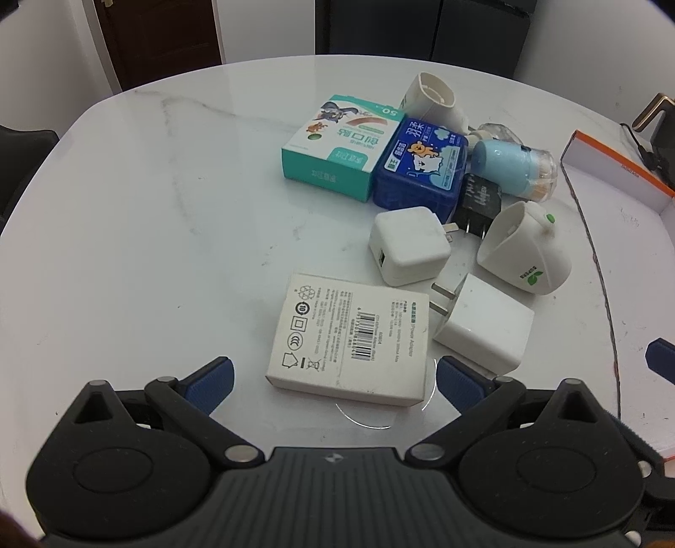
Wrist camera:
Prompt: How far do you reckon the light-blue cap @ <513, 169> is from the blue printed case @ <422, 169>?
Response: 8.0 centimetres.

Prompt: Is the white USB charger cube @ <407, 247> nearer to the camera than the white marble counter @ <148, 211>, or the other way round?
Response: The white USB charger cube.

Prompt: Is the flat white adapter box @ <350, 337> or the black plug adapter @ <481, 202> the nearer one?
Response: The flat white adapter box.

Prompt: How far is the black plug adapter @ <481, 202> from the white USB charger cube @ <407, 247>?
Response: 7.9 centimetres.

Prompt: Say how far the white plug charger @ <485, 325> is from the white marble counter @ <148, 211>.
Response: 25.7 centimetres.

